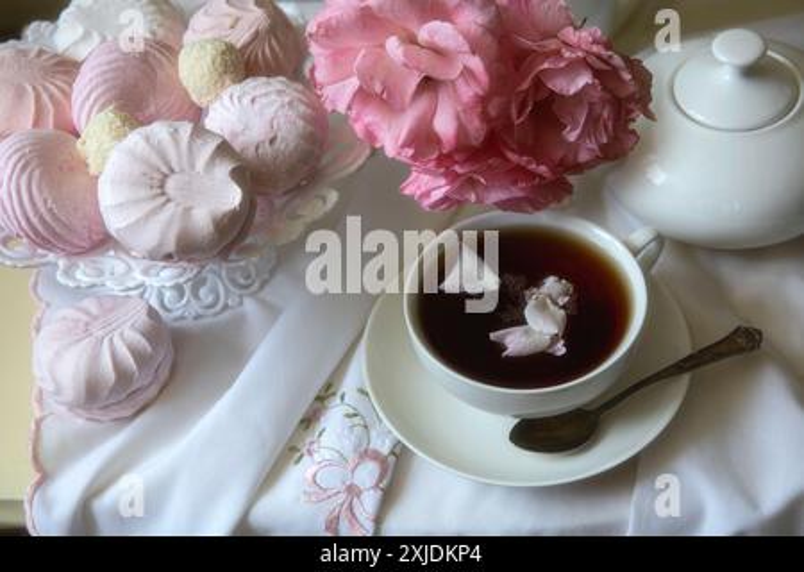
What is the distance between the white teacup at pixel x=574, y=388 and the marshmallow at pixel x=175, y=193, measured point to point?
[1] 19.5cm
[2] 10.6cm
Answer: 1
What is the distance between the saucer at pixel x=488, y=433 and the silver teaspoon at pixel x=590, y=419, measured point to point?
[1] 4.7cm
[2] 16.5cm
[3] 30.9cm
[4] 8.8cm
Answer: 1
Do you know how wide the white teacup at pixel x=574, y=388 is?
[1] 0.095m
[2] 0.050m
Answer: 1
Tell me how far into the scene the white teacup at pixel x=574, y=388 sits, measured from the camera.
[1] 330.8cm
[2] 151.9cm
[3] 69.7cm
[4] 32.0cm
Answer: 3
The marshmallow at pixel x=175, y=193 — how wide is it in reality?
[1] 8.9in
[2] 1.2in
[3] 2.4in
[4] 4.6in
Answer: 3
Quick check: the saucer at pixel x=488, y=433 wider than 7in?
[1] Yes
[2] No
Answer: 2
